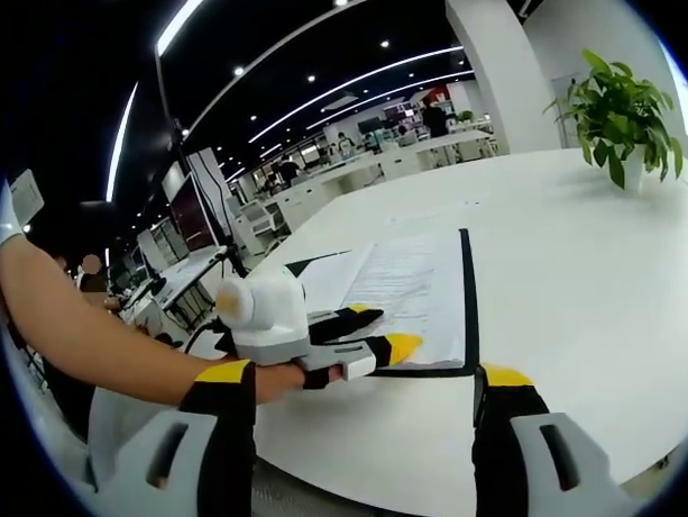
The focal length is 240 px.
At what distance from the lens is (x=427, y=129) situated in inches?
160.29

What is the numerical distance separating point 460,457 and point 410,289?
0.237 meters

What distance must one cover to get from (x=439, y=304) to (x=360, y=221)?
1.619 feet

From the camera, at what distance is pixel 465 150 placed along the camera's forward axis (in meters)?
4.024

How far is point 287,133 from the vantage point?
18.205 ft

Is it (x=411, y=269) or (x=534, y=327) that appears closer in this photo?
(x=534, y=327)

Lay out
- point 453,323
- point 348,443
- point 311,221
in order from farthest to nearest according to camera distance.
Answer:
point 311,221, point 453,323, point 348,443

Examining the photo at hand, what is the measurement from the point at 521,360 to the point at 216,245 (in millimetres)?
711

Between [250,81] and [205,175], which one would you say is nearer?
[250,81]

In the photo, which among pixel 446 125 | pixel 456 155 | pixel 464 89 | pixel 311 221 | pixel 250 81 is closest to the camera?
pixel 311 221

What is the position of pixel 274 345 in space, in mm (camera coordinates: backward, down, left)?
(-169, 67, 55)

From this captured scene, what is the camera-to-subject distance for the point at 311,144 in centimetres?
573.5

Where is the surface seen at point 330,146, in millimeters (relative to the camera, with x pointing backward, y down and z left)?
(-5578, -2851, 375)

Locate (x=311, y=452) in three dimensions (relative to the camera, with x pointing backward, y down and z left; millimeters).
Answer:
(-177, 193, 37)

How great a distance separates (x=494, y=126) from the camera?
85.08 inches

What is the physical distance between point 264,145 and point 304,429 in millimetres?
6675

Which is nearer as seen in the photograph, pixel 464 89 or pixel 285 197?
pixel 285 197

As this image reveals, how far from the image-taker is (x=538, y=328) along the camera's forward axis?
7.15 inches

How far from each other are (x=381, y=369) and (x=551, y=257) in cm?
29.2

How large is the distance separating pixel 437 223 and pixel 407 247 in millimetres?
129

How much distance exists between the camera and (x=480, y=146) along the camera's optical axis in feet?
12.627

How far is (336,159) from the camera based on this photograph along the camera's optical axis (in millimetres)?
5647

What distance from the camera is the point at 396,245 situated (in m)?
0.467
